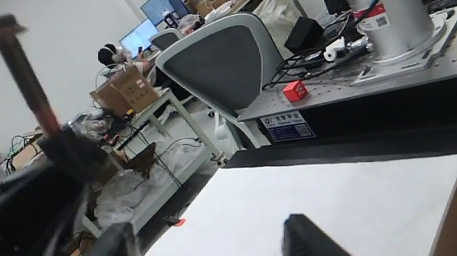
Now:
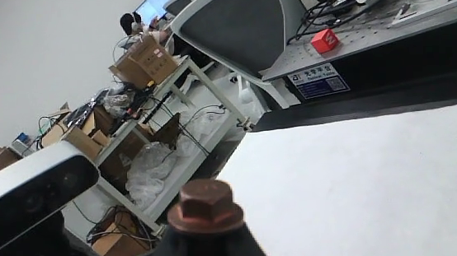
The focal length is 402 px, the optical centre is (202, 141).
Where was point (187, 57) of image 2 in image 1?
[168, 89]
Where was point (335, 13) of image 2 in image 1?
[306, 67]
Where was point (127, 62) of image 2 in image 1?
[108, 90]
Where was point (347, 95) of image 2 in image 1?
[312, 141]
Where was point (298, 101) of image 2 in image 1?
[268, 143]
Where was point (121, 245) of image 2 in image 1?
out of view
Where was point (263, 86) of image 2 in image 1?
[238, 125]
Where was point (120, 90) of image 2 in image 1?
[98, 116]
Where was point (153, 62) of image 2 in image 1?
[134, 92]
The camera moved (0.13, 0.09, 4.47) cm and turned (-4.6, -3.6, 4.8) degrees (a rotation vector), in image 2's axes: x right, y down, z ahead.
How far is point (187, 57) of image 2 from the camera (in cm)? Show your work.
Match in image 1: (168, 89)
Lens distortion: small
Corrected for the turn = (168, 89) rotated by (4.6, 3.6, -4.8) degrees = (187, 58)
Parallax in y = 58 − 57 = 1 px, too small to triangulate
Estimated depth ≈ 253.2 cm
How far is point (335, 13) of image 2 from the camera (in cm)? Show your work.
Match in image 1: (306, 67)
Lens distortion: small
Corrected for the turn = (306, 67) rotated by (4.6, 3.6, -4.8) degrees = (327, 21)
Parallax in x = 327 − 335 = -8 px, too small to triangulate
Estimated depth ≈ 80.6 cm
